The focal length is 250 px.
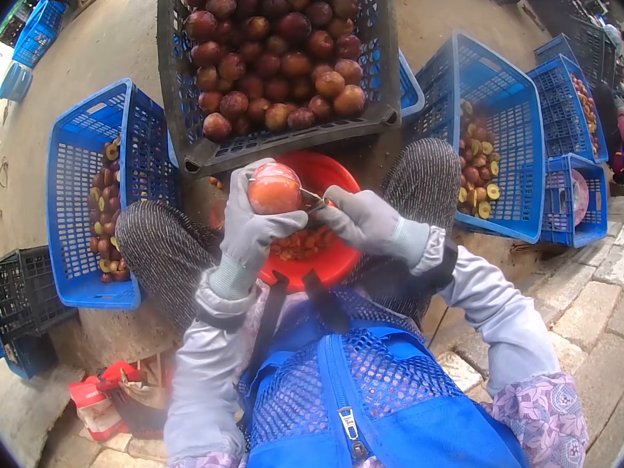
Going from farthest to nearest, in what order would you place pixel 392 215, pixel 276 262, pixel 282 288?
pixel 276 262, pixel 282 288, pixel 392 215

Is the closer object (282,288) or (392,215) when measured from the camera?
(392,215)

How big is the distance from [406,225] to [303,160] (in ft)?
0.98

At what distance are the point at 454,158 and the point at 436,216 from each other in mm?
90

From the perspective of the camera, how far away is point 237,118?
43.1cm

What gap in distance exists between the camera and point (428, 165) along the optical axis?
0.31m

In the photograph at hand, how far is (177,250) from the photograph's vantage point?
12.14 inches

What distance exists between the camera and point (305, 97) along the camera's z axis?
0.47m

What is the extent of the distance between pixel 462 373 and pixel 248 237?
0.68 metres

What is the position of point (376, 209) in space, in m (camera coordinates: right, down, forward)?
(0.072, -0.027, 0.269)

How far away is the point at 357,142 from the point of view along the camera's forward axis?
735 mm

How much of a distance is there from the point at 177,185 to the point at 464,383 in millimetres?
1012

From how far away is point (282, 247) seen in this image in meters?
0.65

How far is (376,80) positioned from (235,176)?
1.002 ft

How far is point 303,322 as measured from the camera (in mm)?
360

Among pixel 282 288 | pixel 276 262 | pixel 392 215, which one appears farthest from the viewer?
pixel 276 262

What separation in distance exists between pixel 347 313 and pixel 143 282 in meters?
0.30

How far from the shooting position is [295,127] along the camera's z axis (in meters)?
0.42

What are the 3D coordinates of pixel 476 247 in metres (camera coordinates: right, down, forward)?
(0.623, 0.053, 0.794)

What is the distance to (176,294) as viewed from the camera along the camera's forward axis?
0.990ft

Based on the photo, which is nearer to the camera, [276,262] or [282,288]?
[282,288]

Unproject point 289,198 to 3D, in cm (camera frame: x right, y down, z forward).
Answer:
(-2.2, -3.5, 24.2)
